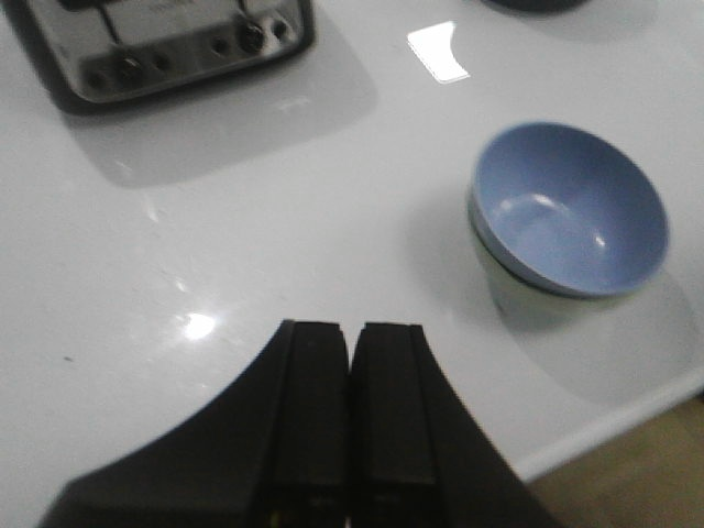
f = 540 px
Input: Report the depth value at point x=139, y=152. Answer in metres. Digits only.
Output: 0.498
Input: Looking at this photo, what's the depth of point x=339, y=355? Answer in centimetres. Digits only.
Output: 10.2
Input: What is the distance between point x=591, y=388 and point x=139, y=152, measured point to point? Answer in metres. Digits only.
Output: 0.420
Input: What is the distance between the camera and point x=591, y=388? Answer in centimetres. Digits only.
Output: 36.2
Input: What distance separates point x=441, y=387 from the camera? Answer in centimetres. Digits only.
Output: 9.3
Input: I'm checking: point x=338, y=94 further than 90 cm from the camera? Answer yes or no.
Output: No.
